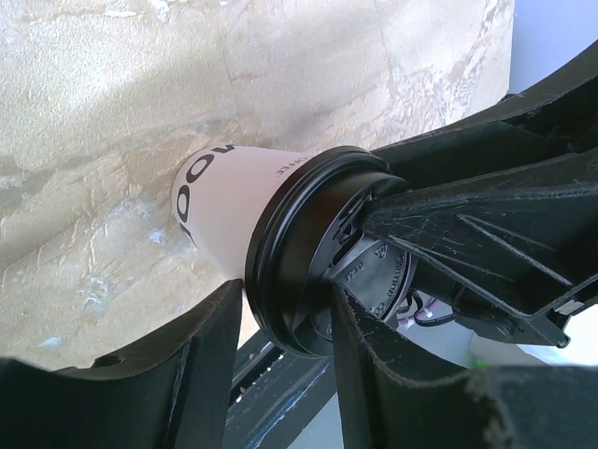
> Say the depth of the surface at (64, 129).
164 mm
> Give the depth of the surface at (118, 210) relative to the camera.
192 mm
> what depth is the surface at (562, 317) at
290 mm
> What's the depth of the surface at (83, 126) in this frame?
169 mm
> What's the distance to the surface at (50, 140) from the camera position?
162 mm
